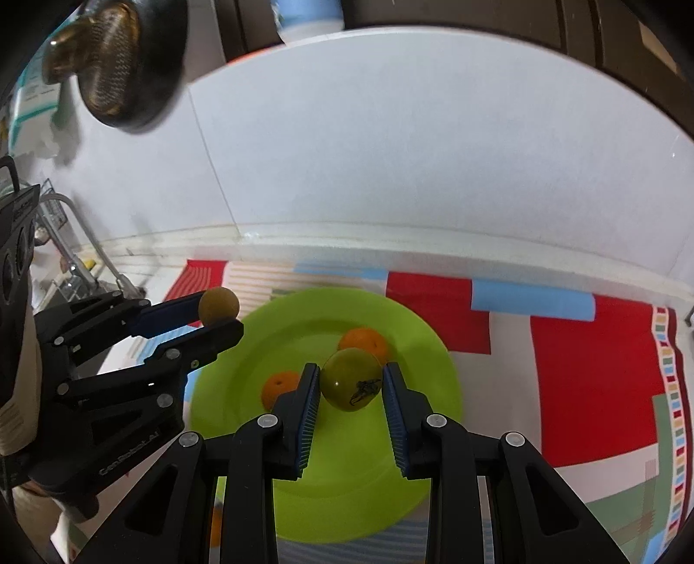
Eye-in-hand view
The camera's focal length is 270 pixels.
I want the one farther from the camera, the green fruit at <350, 384> or pixel <391, 271>.
Pixel <391, 271>
What's the camera's distance to pixel <414, 329>?
~21.7 cm
How far off is the green plate at <412, 330> from whoever took this picture?
~21.7 cm
I need to know: is pixel <220, 421> nearer the camera than pixel <530, 281> is?
Yep
How far is pixel <302, 306> from where the picture was taken?
~25.1 cm
Pixel <352, 362> — depth?
~10.8 cm
How far does the camera sit from pixel <155, 315>?
~12.3 cm
Between the green fruit at <350, 384> and the green plate at <412, 330>, what's the distance?
~12.5 cm
